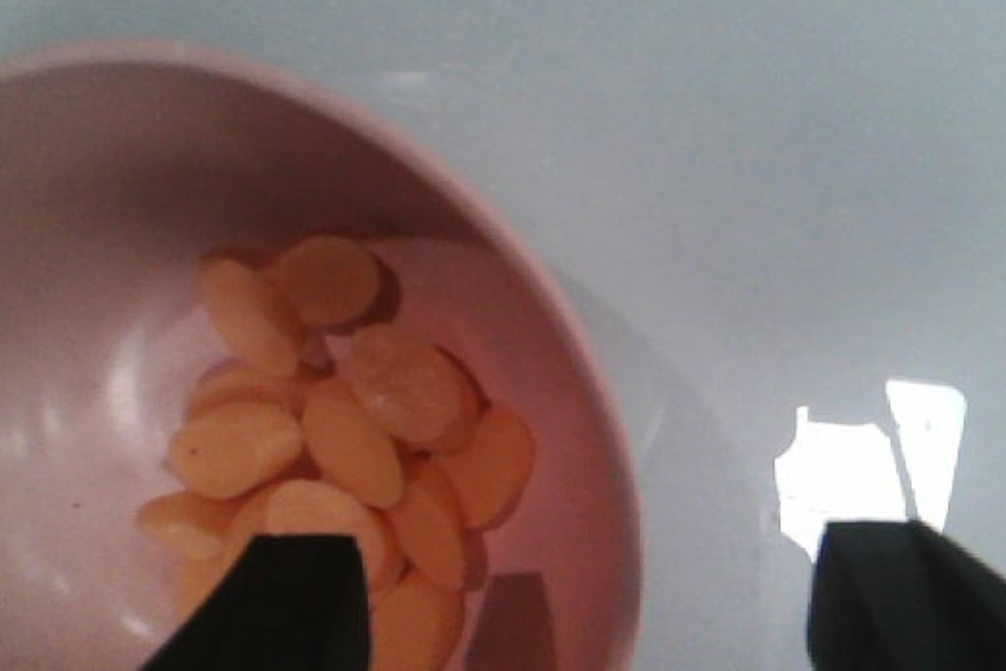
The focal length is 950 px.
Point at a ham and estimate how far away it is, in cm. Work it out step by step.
Location: (344, 442)
Edges: (307, 405), (398, 497)
Span in the image = √((398 - 307)² + (497 - 405)²) = 129 px
Actual span ≈ 2.5 cm
Depth = focal length × actual span / span in the image = 950 × 2.5 / 129 = 18.4 cm
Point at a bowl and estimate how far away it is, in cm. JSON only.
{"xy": [72, 286], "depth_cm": 16.9}
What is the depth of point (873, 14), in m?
0.168
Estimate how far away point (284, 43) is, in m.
0.182
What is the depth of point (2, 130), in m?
0.134
